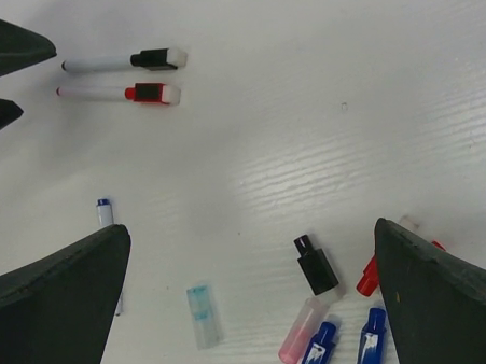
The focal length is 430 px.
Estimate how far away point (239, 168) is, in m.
0.269
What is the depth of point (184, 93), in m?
0.287
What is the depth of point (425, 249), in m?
0.111
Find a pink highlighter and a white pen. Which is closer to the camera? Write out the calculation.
Pink highlighter: at (309, 319), depth ≈ 24.7 cm
White pen: at (108, 214), depth ≈ 30.8 cm
Comparison: 24.7 < 30.8
Closer to the camera: pink highlighter
